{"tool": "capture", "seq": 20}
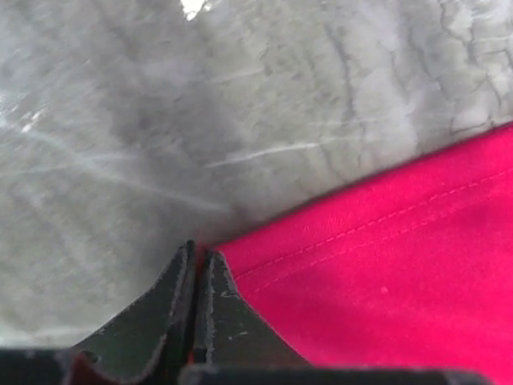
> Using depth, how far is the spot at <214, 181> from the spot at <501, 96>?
My estimate is 86 millimeters.
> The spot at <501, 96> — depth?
That's 158 millimeters.
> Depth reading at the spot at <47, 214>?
That's 141 millimeters.
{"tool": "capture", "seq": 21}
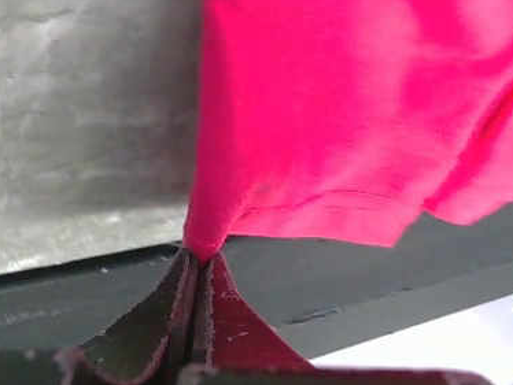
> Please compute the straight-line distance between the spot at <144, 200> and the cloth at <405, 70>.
Roughly 81 millimeters in a straight line.
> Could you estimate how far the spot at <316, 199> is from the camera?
171 millimeters from the camera.
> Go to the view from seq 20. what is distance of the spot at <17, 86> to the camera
Looks like 127 millimeters.
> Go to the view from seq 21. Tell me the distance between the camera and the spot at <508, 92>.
It's 167 millimeters away.
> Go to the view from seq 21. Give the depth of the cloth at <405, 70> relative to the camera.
146 millimeters.
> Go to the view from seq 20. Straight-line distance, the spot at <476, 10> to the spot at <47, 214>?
Estimated: 127 millimeters.
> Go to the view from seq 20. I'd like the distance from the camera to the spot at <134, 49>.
Looks like 130 millimeters.
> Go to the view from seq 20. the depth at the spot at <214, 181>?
I'd say 148 millimeters.
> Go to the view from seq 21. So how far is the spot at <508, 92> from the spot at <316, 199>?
I'd say 66 millimeters.
